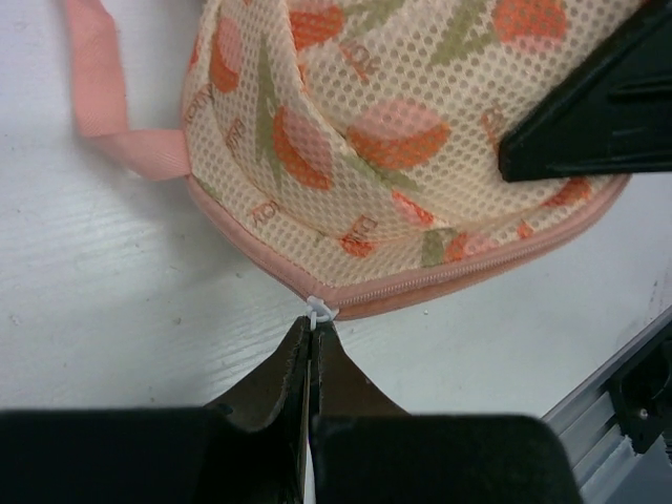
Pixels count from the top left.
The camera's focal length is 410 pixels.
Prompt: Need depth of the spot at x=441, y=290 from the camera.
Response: ~13.8 cm

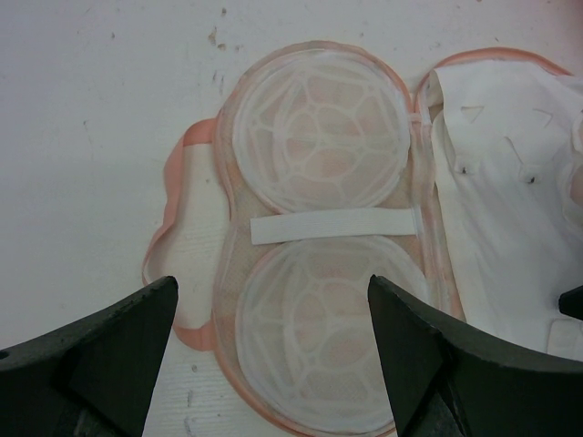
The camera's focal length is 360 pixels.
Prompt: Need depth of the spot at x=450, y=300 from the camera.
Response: ~28.0 cm

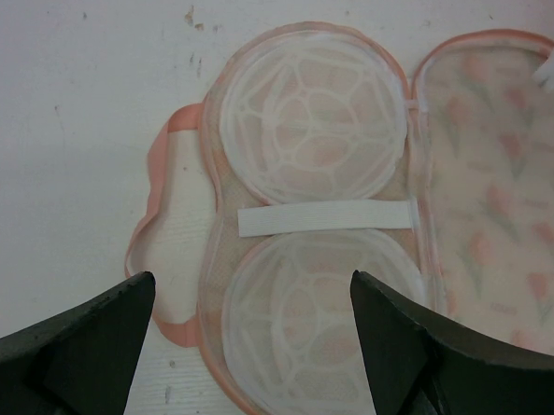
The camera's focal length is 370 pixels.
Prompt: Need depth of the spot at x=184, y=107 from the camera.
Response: ~31.2 cm

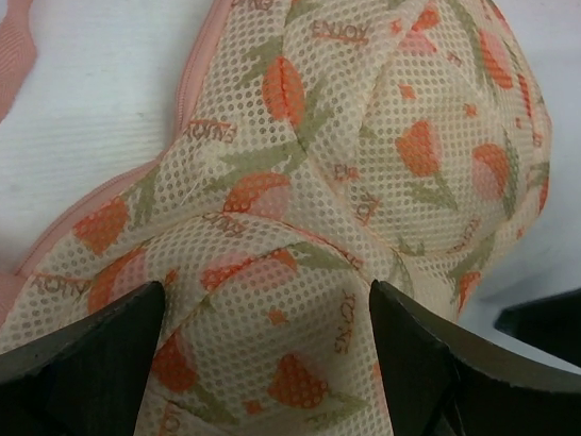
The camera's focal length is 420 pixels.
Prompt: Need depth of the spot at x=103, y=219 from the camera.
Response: ~13.9 cm

